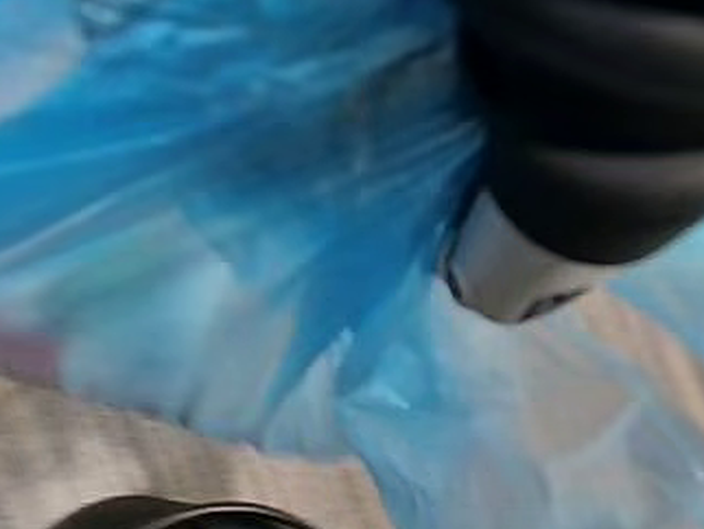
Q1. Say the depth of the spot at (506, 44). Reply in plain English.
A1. It's about 2.4 inches away.

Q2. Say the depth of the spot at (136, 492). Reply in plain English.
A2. It's about 23.2 inches away.

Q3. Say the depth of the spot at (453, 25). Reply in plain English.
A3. It's about 2.8 inches away.

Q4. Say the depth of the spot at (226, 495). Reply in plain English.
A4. It's about 24.8 inches away.

